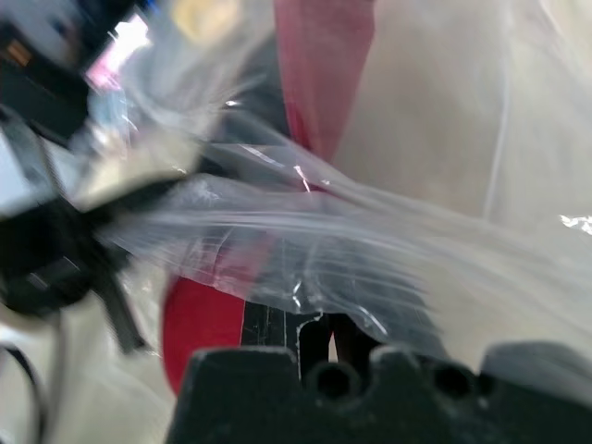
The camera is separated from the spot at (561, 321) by 14 cm.
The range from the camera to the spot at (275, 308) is 7 cm.
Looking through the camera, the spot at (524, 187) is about 16 cm away.
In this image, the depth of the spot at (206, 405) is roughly 5 cm.
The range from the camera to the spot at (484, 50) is 20 cm.
